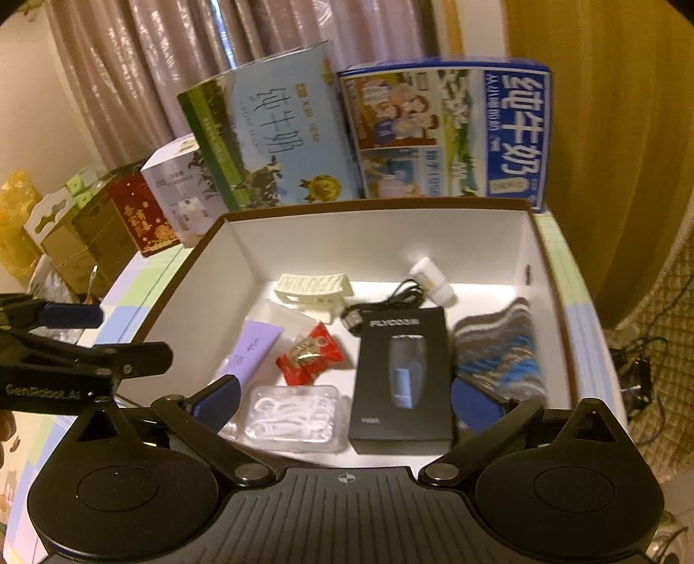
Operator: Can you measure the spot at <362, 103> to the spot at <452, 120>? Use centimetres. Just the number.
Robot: 12.1
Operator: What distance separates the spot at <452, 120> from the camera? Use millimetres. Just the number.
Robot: 362
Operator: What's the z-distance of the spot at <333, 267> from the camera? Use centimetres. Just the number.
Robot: 39.1
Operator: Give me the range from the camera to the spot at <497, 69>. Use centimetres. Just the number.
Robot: 28.9
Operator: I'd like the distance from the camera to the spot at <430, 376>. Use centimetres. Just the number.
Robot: 25.0
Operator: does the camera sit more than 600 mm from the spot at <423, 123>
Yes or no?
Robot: No
